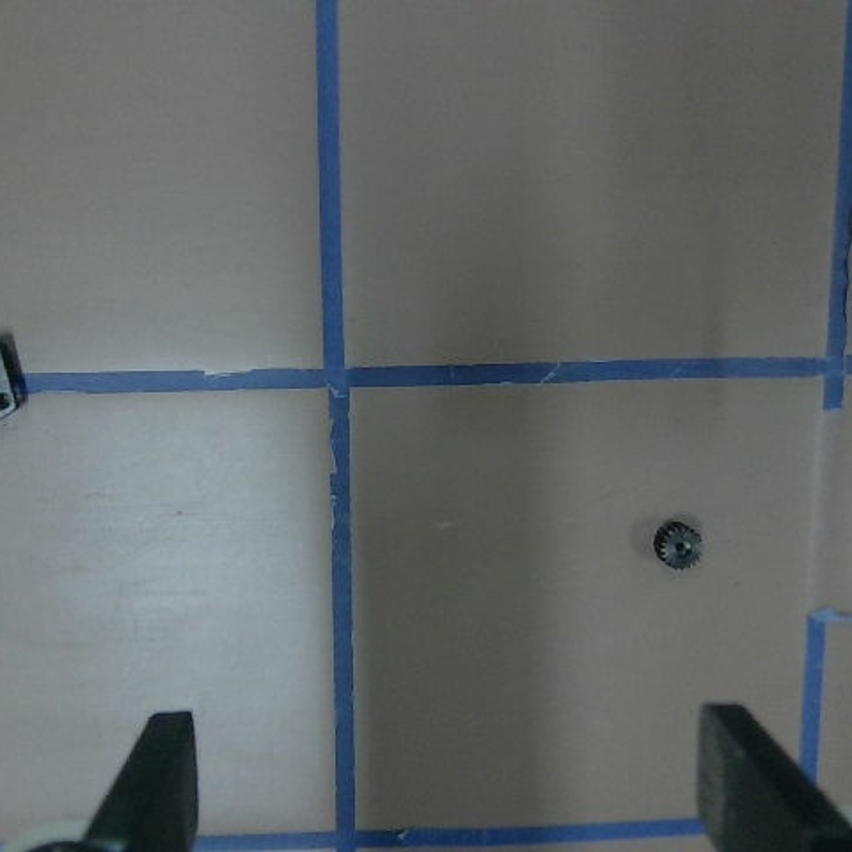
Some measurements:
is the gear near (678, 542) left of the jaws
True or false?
False.
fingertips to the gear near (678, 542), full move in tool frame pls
Right by 13.4 cm, down by 2.6 cm and forward by 24.5 cm.
